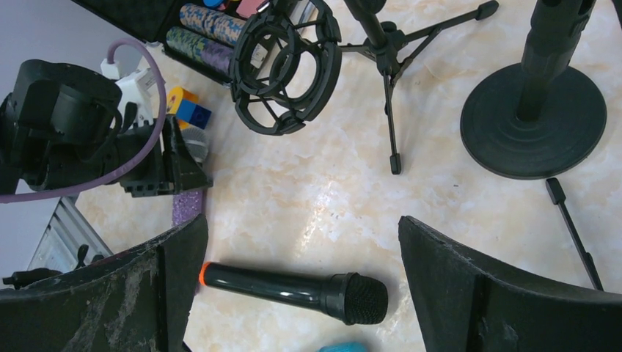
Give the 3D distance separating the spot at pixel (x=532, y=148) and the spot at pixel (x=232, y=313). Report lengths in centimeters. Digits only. 38.5
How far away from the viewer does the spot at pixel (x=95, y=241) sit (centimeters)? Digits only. 58.8
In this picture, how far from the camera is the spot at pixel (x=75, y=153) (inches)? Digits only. 11.9
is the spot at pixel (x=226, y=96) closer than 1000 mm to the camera yes
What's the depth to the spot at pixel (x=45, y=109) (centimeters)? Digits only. 26.3
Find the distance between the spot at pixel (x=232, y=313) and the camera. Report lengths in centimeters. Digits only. 41.2
